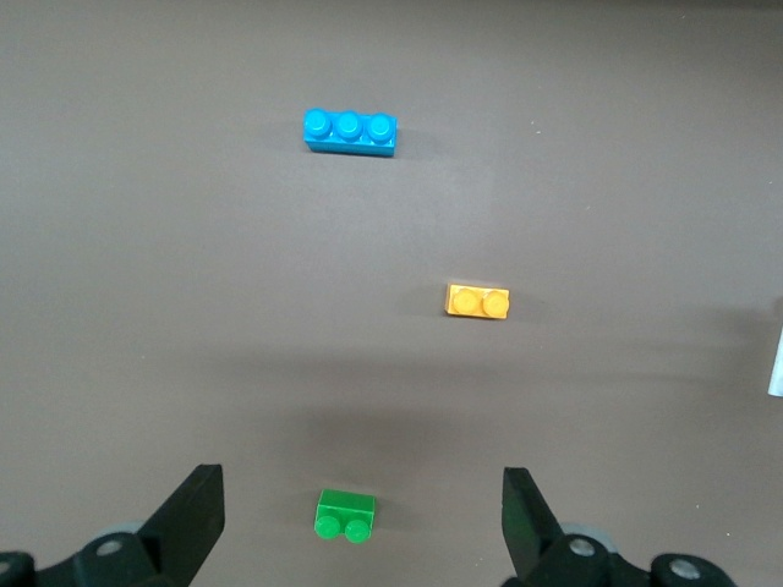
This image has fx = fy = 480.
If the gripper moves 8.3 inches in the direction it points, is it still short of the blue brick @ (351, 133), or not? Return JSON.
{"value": true}

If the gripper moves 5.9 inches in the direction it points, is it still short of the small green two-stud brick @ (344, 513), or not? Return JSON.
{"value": true}

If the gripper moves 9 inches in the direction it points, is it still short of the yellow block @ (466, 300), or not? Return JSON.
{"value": true}

